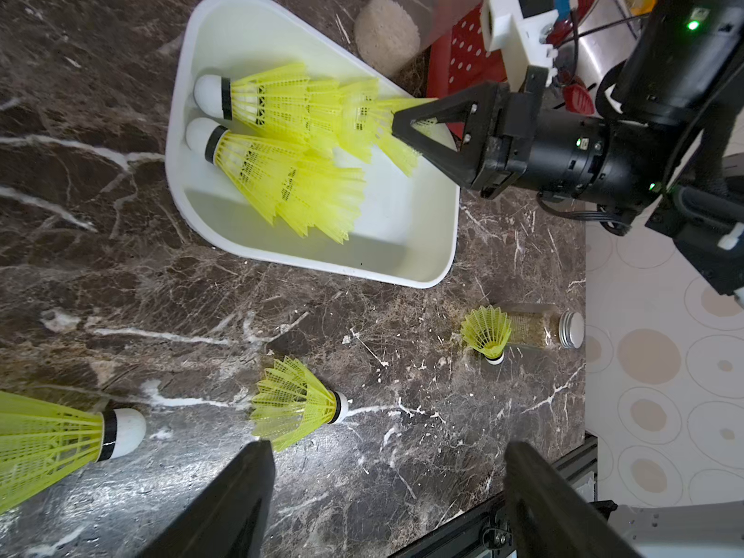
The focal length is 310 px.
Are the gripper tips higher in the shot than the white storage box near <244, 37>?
No.
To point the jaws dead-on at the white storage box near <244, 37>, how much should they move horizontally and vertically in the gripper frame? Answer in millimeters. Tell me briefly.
Correction is 101 mm left and 131 mm up.
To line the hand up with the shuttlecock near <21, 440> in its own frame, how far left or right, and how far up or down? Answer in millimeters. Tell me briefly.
Move 175 mm left and 44 mm down.
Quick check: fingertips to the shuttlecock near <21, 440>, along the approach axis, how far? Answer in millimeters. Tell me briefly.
The shuttlecock near <21, 440>: 38 mm.
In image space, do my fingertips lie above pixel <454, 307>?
No.
